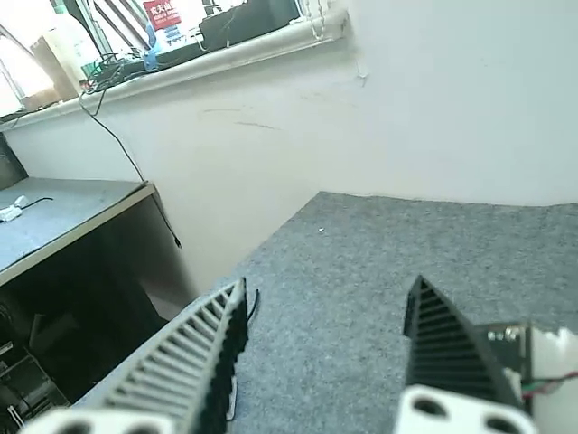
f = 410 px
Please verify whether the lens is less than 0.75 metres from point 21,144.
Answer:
no
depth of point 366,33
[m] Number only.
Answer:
0.515
